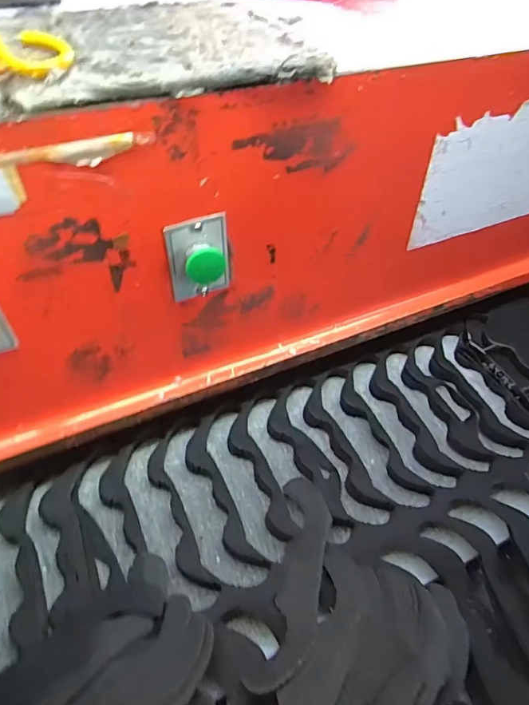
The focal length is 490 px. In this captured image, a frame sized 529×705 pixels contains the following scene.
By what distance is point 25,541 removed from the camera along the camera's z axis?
0.554m

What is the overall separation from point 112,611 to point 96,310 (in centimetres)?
29.6

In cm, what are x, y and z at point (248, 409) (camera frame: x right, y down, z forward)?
(-2.1, 7.9, 67.0)

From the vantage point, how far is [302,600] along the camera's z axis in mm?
489

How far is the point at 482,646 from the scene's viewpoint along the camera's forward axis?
479 millimetres

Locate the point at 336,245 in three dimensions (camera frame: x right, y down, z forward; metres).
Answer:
(0.084, -0.123, 0.560)

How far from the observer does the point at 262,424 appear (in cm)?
67.1

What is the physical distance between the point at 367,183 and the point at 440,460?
1.159 ft

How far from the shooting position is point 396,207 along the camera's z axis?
22.24 inches

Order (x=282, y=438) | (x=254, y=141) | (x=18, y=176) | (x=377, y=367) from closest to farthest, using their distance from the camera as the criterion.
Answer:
(x=18, y=176), (x=254, y=141), (x=282, y=438), (x=377, y=367)

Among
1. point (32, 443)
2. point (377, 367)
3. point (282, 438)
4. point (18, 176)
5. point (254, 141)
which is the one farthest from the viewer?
point (377, 367)

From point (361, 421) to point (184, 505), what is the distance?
0.257m

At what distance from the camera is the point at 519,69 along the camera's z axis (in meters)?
0.496

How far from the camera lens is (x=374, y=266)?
0.610m

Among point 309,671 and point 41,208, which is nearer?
point 41,208

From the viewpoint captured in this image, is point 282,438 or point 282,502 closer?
point 282,502

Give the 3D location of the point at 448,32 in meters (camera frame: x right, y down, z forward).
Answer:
(0.202, -0.351, 0.525)

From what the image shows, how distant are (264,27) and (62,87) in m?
0.207

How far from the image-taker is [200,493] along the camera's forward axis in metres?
0.599

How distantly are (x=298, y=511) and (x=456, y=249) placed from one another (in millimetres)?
412

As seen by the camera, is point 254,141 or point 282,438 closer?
point 254,141

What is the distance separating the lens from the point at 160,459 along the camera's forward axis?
609 mm

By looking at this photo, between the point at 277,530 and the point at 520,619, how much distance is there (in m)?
0.269
